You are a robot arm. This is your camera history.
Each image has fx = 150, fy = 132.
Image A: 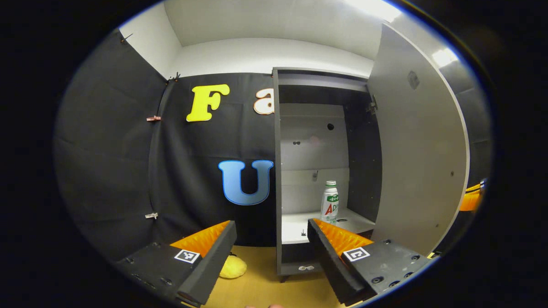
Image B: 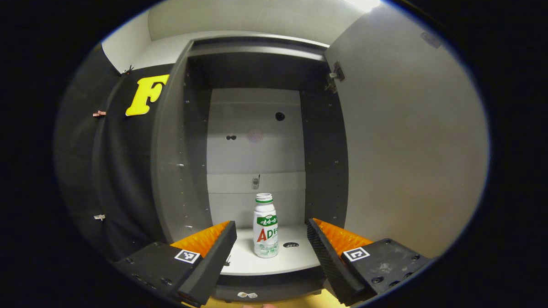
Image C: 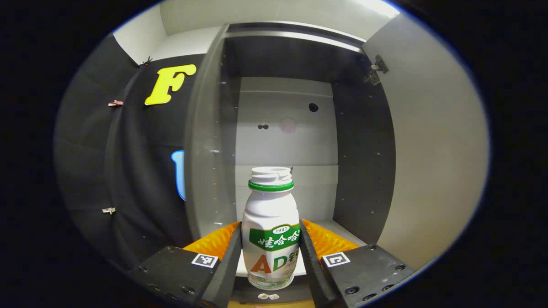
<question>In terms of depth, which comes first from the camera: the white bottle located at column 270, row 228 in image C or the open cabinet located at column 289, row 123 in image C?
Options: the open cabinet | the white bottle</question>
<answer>the white bottle</answer>
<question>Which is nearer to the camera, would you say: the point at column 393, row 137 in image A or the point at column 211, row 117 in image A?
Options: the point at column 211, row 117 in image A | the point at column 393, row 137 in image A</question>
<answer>the point at column 393, row 137 in image A</answer>
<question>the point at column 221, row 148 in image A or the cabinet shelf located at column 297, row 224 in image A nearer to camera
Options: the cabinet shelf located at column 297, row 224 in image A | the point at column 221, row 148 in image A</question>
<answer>the cabinet shelf located at column 297, row 224 in image A</answer>
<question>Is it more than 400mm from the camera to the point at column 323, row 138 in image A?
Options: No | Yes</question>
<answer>Yes</answer>
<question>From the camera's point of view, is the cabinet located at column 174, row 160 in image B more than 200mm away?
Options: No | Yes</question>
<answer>Yes</answer>
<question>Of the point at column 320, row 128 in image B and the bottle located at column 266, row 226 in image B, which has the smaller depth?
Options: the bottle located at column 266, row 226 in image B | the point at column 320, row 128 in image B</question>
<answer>the bottle located at column 266, row 226 in image B</answer>
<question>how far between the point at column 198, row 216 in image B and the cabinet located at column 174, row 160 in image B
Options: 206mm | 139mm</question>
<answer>206mm</answer>
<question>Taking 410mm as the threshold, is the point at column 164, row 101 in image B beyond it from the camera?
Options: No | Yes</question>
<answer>No</answer>
